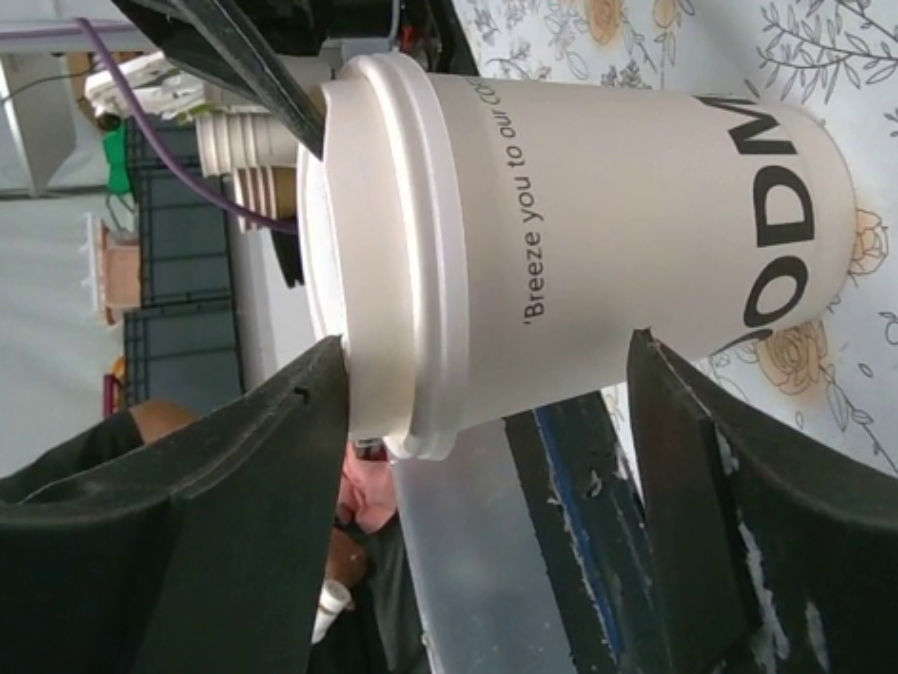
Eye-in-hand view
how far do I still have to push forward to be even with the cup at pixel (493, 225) 1.0 cm
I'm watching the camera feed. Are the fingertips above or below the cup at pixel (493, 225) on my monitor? below
